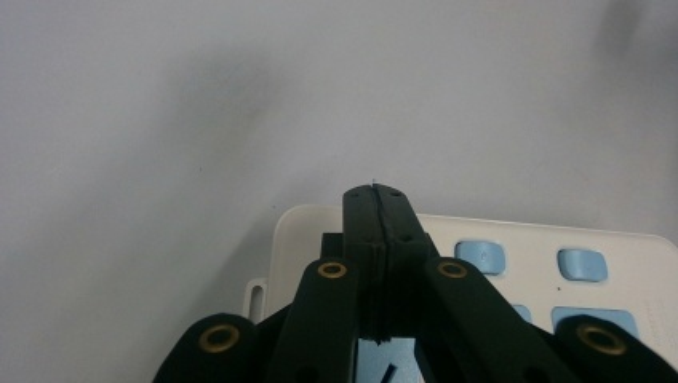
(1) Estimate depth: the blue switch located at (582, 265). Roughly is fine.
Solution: 13 cm.
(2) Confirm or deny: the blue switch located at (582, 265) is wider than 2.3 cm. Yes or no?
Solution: No.
